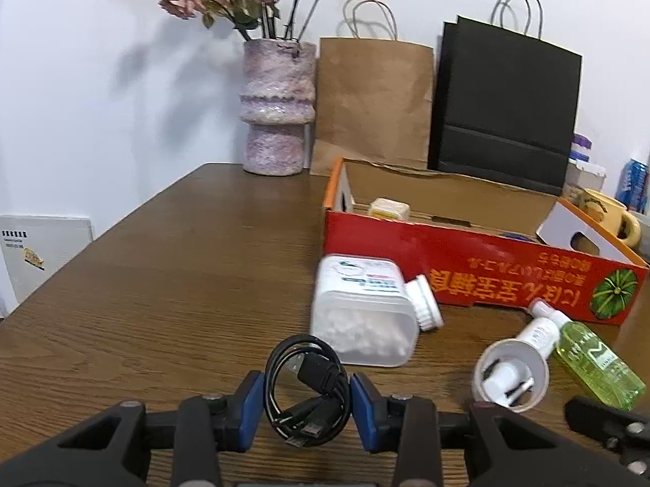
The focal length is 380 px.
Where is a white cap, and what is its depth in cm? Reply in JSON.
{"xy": [427, 311], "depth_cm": 25.4}
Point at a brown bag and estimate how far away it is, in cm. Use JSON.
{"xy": [374, 86], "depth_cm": 58.4}
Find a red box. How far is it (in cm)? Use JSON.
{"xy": [503, 266], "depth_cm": 28.0}
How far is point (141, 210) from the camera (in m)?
0.47
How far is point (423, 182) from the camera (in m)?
0.48
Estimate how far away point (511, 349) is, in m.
0.20
